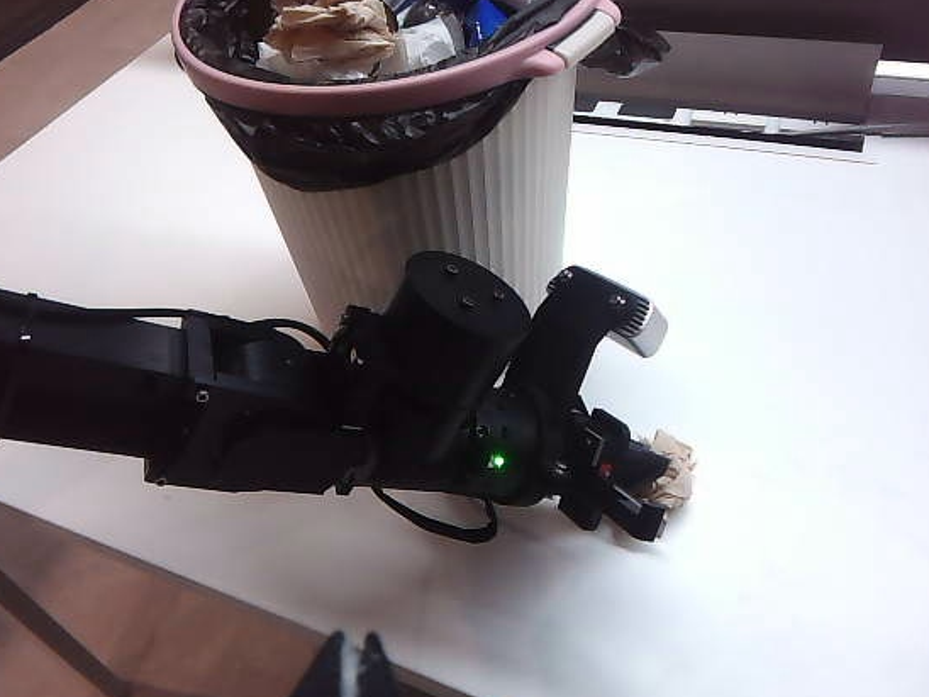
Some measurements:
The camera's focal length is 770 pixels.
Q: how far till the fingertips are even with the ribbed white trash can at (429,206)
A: 336 mm
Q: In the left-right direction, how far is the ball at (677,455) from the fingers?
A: 162 mm right
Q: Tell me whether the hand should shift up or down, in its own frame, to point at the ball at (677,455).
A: down
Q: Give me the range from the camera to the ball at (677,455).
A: 482 mm
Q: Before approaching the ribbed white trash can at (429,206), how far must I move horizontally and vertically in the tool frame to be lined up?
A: 6 mm right, 76 mm down
